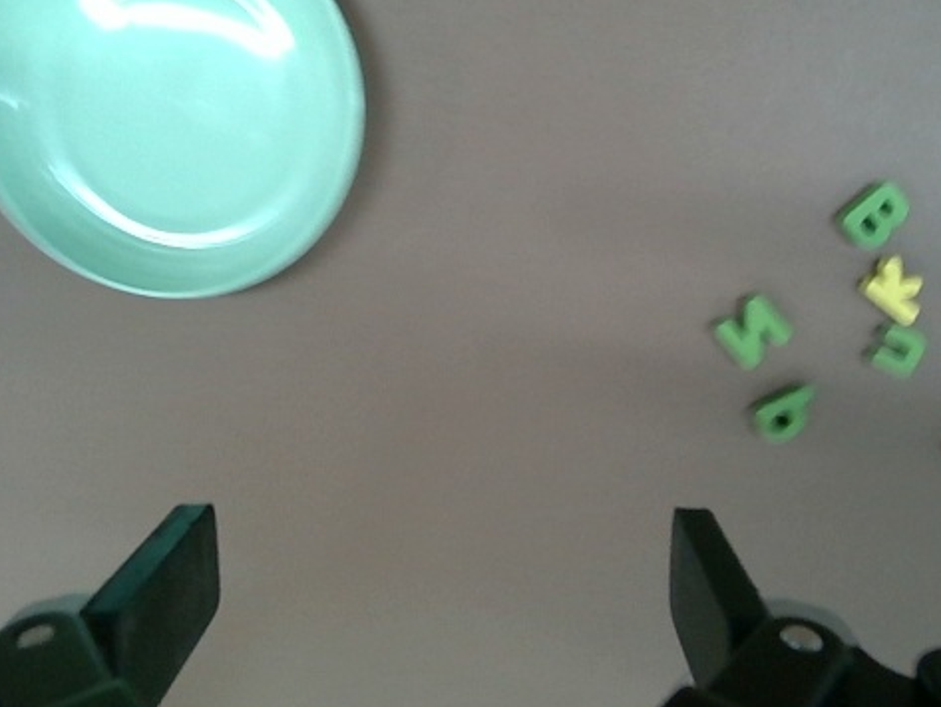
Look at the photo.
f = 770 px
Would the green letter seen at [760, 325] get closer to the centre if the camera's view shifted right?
yes
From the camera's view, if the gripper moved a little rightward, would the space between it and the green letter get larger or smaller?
smaller
